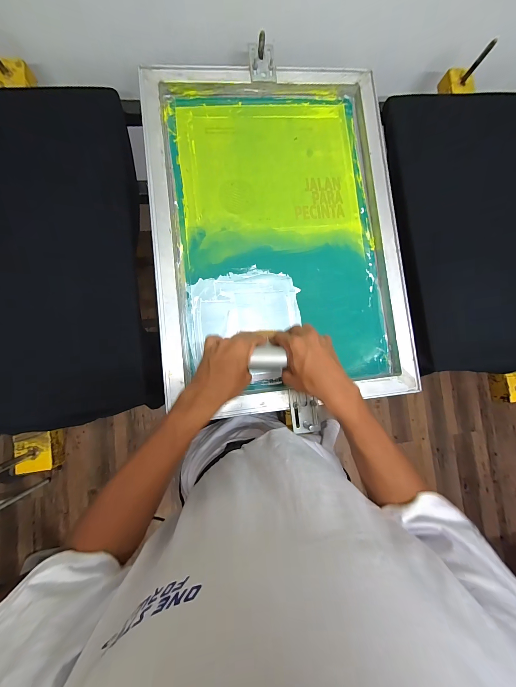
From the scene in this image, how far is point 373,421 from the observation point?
331 mm

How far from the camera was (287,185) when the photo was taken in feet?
1.717

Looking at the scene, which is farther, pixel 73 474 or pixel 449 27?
pixel 73 474

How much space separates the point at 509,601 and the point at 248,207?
0.608 m

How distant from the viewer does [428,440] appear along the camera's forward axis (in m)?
1.407

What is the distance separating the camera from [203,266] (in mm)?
492

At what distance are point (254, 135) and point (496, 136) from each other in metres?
0.620

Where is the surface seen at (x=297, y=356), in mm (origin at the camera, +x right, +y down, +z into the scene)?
(55, 17, 354)

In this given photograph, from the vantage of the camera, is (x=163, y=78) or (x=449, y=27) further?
(x=449, y=27)

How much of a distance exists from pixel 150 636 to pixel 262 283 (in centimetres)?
45.9

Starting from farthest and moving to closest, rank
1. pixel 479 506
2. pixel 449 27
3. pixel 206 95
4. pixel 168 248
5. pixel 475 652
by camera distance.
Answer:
pixel 479 506, pixel 449 27, pixel 206 95, pixel 168 248, pixel 475 652

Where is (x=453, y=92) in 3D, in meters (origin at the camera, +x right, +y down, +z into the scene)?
(0.471, -0.604, 0.619)

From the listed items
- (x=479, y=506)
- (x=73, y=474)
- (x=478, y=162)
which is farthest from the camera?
(x=479, y=506)

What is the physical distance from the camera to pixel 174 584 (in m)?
0.186

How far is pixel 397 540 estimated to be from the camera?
241 millimetres

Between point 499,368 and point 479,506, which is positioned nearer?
point 499,368

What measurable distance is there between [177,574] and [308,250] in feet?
1.667

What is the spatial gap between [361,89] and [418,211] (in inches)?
14.68

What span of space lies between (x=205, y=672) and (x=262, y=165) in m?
0.660

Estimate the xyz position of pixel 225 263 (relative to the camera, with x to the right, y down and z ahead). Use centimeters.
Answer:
(-6.3, -15.4, 49.6)

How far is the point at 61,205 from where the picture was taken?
0.458 meters

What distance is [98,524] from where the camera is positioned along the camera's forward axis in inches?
10.66

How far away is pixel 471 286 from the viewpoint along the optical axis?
72.5 centimetres
